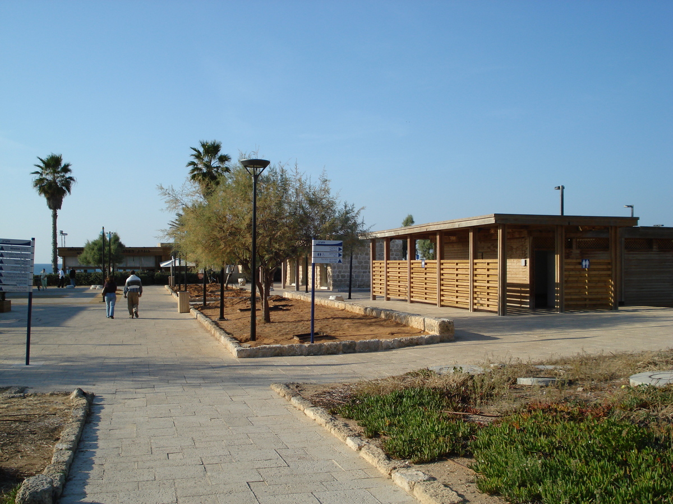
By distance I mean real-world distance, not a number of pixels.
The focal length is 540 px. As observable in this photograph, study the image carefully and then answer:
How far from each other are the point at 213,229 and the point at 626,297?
15319 millimetres

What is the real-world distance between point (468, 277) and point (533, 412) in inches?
532

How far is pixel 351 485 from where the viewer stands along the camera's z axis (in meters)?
4.12

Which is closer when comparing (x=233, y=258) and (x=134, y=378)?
(x=134, y=378)

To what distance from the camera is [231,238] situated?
14.2 metres

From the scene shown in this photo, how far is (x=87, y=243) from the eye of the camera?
2420 inches

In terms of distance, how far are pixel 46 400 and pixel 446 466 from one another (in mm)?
5105

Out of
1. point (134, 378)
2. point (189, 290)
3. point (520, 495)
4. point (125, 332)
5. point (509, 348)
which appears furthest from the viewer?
point (189, 290)

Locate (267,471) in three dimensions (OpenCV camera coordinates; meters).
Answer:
(-0.56, 1.80, 4.43)

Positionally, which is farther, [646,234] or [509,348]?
[646,234]

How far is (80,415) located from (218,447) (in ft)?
6.03

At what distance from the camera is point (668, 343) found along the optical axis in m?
10.6

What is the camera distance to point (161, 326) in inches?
656

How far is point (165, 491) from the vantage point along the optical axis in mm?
4012

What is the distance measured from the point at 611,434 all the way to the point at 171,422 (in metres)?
4.35

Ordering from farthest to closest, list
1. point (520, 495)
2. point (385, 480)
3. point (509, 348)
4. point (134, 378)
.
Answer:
1. point (509, 348)
2. point (134, 378)
3. point (385, 480)
4. point (520, 495)

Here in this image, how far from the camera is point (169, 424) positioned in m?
5.88

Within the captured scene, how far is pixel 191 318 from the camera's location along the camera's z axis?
19.3m

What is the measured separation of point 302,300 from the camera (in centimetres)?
2312

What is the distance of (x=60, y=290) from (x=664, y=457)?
41003mm

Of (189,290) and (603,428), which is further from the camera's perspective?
(189,290)

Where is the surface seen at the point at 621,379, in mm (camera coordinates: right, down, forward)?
(3659, 1640, 6977)

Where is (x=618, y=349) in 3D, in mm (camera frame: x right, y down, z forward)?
(5150, 1785, 9898)
